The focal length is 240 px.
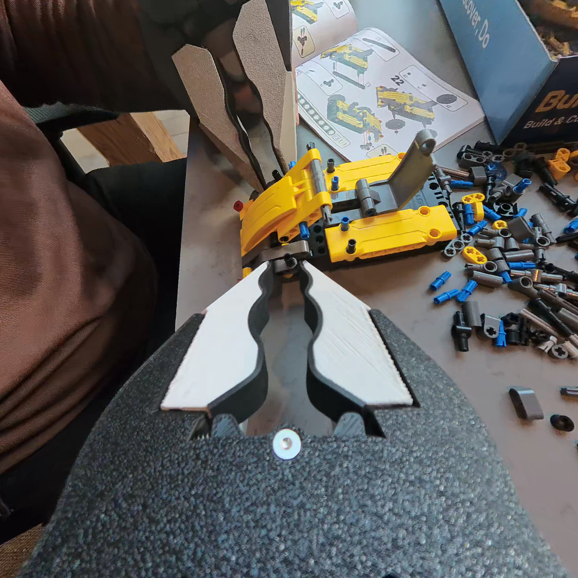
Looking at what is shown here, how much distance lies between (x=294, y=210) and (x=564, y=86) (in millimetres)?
189

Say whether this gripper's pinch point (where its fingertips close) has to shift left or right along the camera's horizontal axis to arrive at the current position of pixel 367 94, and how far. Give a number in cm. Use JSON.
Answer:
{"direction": "right", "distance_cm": 7.5}

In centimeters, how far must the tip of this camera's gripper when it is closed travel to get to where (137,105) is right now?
28.6

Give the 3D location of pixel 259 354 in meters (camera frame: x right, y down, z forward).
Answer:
(-0.009, 0.021, 0.077)

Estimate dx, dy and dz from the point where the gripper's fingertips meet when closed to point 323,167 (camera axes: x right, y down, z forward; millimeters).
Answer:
(31, -92, 59)

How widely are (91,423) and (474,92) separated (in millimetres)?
492

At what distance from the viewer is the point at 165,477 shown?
0.152 ft

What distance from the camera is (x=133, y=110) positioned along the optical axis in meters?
0.282

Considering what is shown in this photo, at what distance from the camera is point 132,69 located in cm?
24.0

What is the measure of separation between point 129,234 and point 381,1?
0.430 metres

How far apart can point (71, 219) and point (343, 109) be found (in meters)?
0.282

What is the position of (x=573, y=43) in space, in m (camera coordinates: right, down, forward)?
(0.250, -0.217, 0.214)

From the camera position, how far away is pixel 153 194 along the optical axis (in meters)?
0.380

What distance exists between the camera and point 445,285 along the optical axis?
0.161m

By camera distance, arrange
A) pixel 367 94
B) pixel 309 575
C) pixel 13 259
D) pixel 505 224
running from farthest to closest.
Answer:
pixel 367 94
pixel 13 259
pixel 505 224
pixel 309 575

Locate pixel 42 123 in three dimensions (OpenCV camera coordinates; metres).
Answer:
(-0.348, -0.233, 0.343)

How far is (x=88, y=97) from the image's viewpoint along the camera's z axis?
271mm

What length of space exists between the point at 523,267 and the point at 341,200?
123mm

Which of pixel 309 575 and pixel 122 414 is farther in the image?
pixel 122 414

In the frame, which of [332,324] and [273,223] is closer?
[332,324]

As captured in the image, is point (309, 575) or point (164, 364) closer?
point (309, 575)

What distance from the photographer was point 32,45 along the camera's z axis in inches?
9.29

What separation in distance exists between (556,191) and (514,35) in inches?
4.49

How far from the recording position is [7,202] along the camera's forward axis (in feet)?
0.647

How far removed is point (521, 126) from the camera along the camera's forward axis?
0.175 metres

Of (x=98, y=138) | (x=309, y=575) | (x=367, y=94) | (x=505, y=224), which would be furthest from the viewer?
(x=98, y=138)

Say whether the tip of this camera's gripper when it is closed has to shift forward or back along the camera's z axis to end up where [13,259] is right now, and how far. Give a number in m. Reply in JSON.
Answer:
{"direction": "forward", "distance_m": 0.045}
